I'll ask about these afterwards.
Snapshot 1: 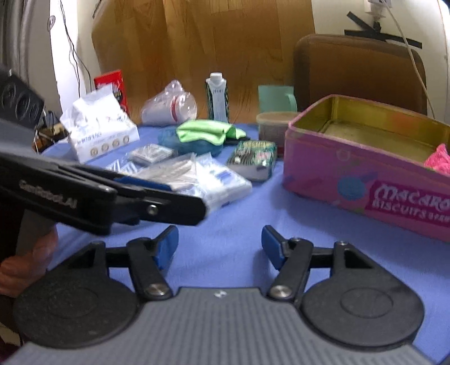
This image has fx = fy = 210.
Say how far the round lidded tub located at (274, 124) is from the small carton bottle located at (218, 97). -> approximately 9 inches
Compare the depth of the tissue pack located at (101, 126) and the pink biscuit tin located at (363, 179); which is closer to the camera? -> the pink biscuit tin
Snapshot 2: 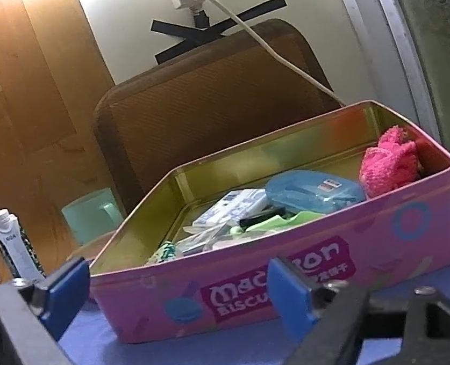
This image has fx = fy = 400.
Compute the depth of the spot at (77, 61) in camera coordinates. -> approximately 23 inches
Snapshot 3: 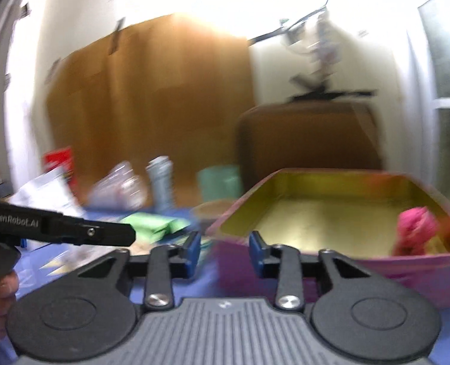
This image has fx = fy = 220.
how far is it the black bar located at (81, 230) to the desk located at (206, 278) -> approximately 6 inches
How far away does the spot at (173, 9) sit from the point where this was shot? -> approximately 18 inches
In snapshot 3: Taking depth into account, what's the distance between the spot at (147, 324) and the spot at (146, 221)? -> approximately 12 inches
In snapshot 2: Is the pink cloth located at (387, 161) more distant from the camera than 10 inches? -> yes
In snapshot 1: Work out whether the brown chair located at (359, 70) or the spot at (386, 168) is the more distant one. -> the brown chair located at (359, 70)
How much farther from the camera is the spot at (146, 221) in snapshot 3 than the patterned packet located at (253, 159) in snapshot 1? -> 4 inches
